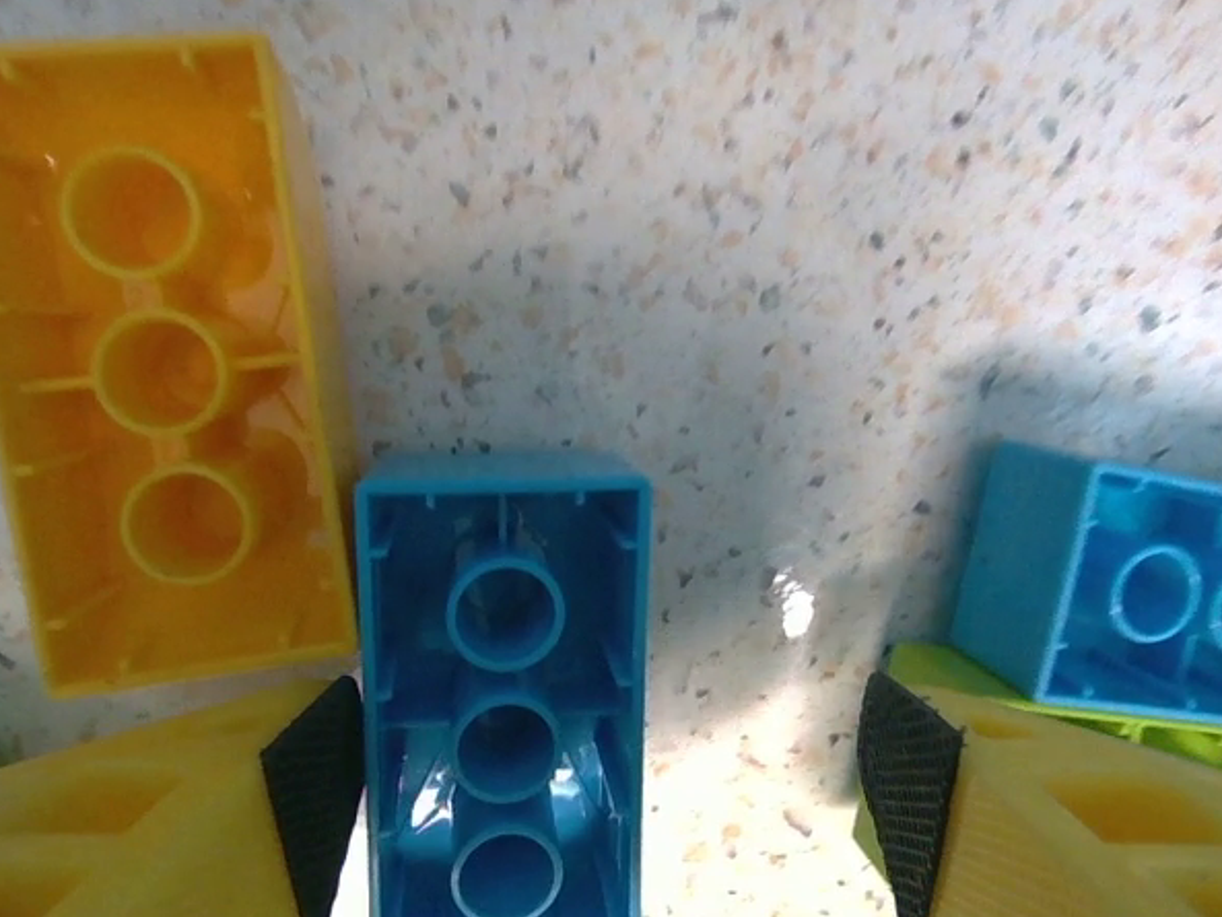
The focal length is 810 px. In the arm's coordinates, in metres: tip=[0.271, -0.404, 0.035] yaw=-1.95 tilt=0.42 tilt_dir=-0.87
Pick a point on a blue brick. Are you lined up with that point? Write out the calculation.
Blue brick: at (503, 639)
Where the gripper would land: (614, 724)
Error right in the image ≈ -0.013 m
Error up in the image ≈ 0.010 m
Image right, in the arm's axes = (cos(yaw), sin(yaw)) = (cos(-1.95), sin(-1.95)) = (-0.370, -0.929)
Image up, in the arm's axes = (-sin(yaw), cos(yaw)) = (0.929, -0.370)
Move = error right * image right + error up * image up = -0.013 * (-0.370, -0.929) + 0.010 * (0.929, -0.370) = (0.014, 0.008) m
New position = tip + move = (0.271, -0.404) + (0.014, 0.008) = (0.285, -0.396) m
Length of the move = sqrt(0.014^2 + 0.008^2) = 0.016 m
Lined up (within 0.02 m)? 0.016 < 0.02, so yes
